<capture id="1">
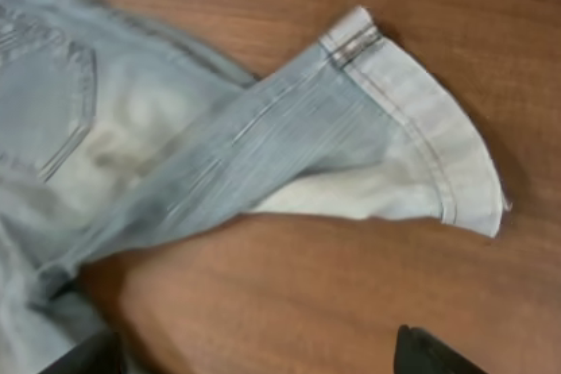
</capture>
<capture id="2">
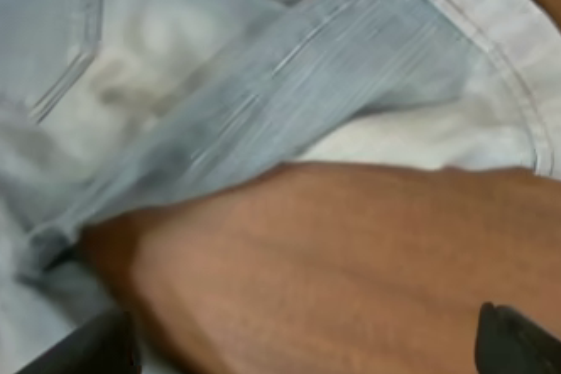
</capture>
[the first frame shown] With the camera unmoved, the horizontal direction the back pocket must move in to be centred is right.
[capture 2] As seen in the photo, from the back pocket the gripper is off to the right.
